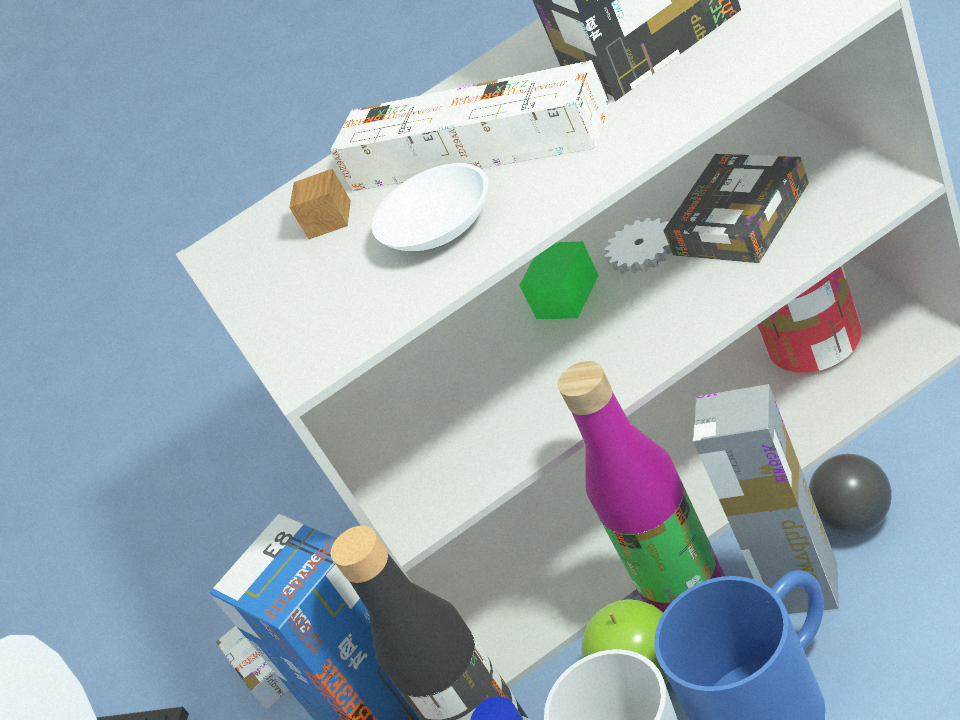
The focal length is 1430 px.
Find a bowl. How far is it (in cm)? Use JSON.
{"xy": [431, 207], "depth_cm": 93.7}
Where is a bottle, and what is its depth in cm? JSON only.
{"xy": [637, 493], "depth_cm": 91.5}
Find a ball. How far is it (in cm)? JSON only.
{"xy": [850, 494], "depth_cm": 97.3}
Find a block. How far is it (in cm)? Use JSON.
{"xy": [320, 204], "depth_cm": 95.7}
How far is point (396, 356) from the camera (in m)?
1.102
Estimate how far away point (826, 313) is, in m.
1.088
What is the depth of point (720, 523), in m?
1.057
